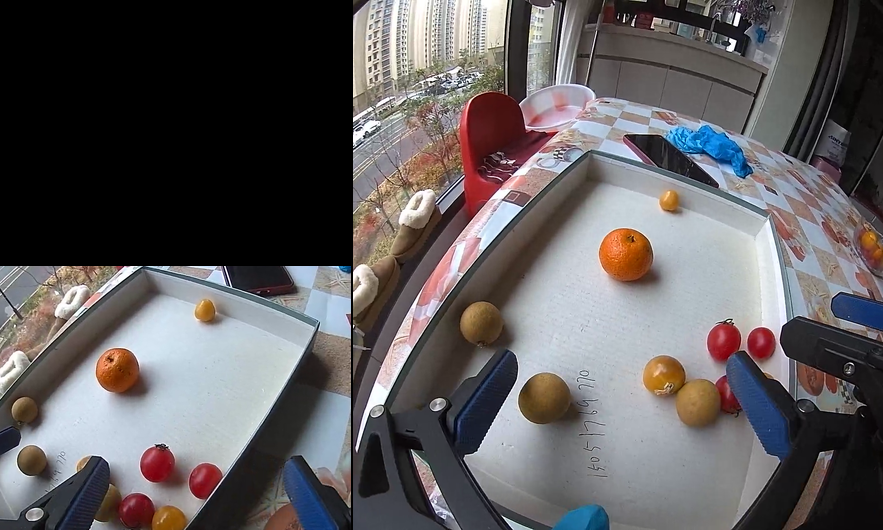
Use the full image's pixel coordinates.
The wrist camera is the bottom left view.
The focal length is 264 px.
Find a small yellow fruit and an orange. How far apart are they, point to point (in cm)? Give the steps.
Small yellow fruit: pixel (204, 310), depth ≈ 24.5 cm
Orange: pixel (117, 370), depth ≈ 20.2 cm
Gap in the image plane ≈ 9.4 cm
Depth gap = 24.5 − 20.2 = 4.3 cm
Distance = √(gap in the image plane² + depth gap²) = √(9.4² + 4.3²) = 10.3 cm
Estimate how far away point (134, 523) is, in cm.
14.7
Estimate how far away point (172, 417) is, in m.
0.204
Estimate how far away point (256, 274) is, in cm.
27.8
